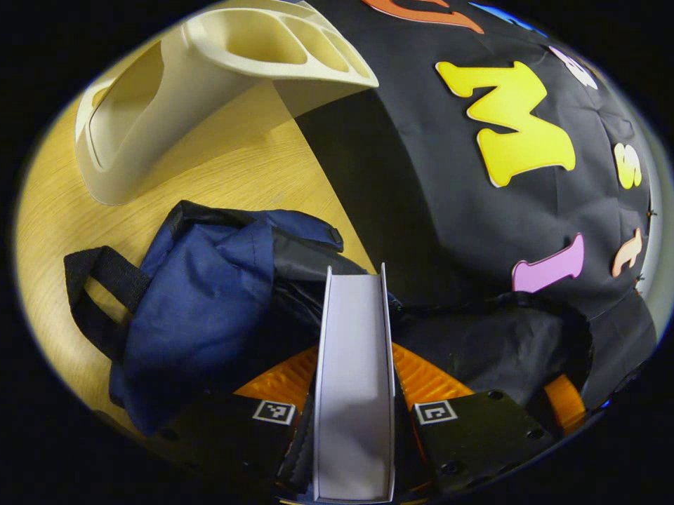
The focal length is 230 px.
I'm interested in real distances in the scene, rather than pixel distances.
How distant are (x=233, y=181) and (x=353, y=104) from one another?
0.285 meters

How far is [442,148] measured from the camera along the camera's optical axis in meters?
0.353

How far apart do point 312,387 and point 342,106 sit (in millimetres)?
462

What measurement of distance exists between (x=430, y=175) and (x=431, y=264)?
0.235 metres

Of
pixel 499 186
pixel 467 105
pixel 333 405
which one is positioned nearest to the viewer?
pixel 333 405

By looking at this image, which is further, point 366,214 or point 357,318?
point 366,214

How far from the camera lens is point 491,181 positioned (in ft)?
1.193

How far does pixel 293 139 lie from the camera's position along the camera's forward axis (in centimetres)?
35.6

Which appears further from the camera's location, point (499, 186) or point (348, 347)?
point (499, 186)

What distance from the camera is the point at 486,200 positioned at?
1.287ft

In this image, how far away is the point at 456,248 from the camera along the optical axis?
1.510ft

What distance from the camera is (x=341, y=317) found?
12.6cm

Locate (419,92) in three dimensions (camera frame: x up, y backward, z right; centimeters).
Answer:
(34.7, -29.2, 14.4)

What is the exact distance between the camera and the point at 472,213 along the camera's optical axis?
1.383 feet

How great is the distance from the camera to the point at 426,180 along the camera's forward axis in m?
0.400

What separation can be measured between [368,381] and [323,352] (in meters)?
0.029

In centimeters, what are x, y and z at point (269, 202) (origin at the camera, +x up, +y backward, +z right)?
(7.5, -28.0, -9.0)

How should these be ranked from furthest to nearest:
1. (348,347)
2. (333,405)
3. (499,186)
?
(499,186) > (348,347) > (333,405)

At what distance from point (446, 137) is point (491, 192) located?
0.544 ft

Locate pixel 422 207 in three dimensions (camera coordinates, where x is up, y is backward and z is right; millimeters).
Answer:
(109, -438, 179)

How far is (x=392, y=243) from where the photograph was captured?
19.73 inches

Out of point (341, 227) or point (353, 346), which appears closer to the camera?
point (353, 346)

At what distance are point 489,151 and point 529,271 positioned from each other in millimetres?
350
